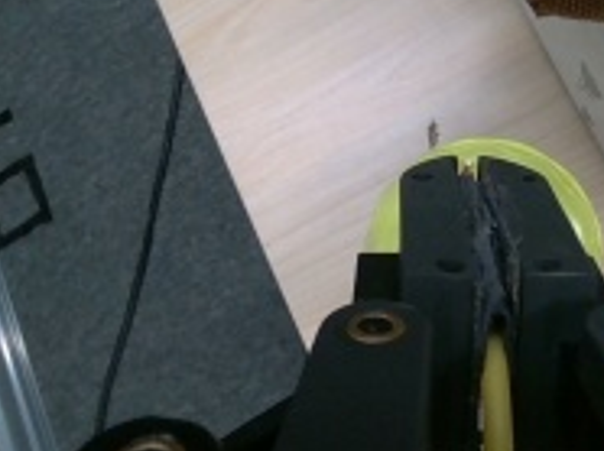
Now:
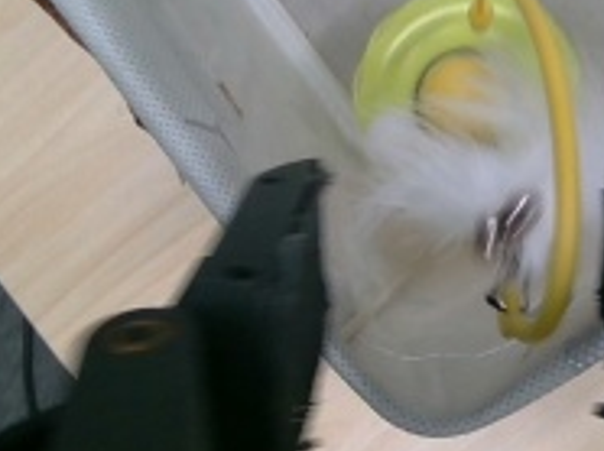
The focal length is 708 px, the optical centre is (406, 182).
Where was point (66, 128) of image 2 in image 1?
[339, 86]
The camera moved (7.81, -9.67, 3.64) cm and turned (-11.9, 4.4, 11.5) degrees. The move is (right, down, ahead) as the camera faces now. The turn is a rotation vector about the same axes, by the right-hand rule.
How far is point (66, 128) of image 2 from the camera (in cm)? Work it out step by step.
Match in image 1: (339, 86)
Lens distortion: small
Corrected for the turn = (339, 86) rotated by (11.9, -4.4, -11.5) degrees = (245, -49)
Shift in x = 245 - 66 = 179 px
Pixels from centre = 245 - 406 = -161 px
Depth = (focal length * move right - pixels from centre * move ahead) / shift = (708 * 7.81 - (-161) * 3.64) / 179 = (5529.48 - (-586.04)) / 179 = 6115.52 / 179 = 34.2 cm
